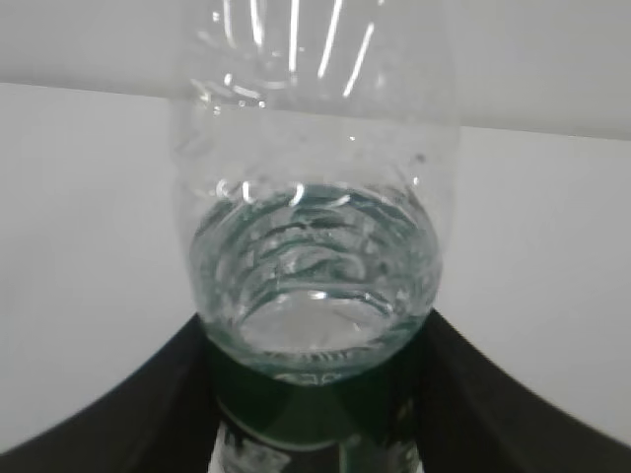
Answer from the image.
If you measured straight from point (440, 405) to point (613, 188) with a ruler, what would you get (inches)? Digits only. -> 13.2
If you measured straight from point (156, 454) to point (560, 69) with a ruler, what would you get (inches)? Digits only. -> 16.2
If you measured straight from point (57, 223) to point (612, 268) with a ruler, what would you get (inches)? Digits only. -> 14.6
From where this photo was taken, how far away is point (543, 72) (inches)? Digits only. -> 15.4
